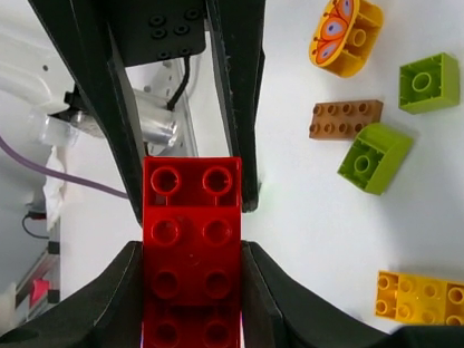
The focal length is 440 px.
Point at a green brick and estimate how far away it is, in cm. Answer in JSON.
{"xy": [379, 148], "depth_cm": 31.2}
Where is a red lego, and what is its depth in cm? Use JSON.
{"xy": [191, 194], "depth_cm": 14.0}
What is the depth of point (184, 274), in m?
0.14
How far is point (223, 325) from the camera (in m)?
0.13
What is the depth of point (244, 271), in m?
0.12
